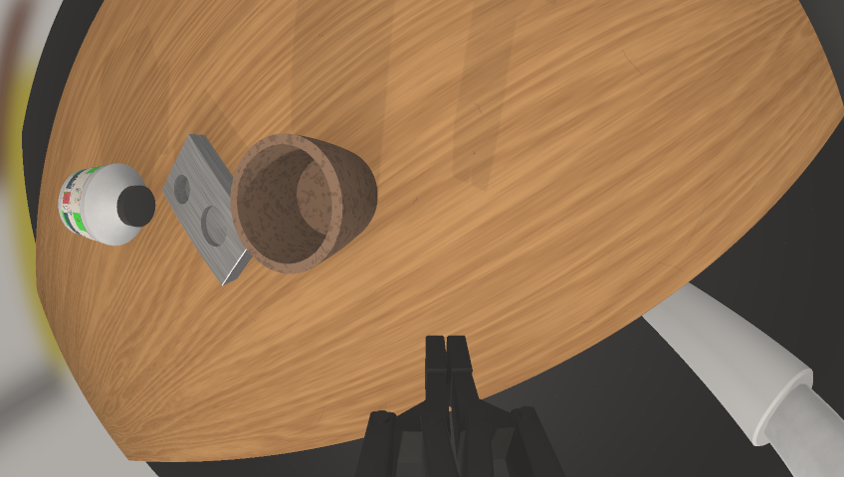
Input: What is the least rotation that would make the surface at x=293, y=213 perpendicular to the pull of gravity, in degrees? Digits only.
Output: 84
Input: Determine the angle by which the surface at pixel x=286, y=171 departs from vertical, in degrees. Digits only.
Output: 5
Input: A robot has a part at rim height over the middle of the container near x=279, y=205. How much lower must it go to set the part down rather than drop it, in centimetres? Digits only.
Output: 4.6
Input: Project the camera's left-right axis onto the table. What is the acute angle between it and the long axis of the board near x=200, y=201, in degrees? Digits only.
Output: 47
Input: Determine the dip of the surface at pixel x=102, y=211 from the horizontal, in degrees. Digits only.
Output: 35
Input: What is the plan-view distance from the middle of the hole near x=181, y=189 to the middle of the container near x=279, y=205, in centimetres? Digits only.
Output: 11.5
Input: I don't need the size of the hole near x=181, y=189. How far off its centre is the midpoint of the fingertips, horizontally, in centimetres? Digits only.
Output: 19.5
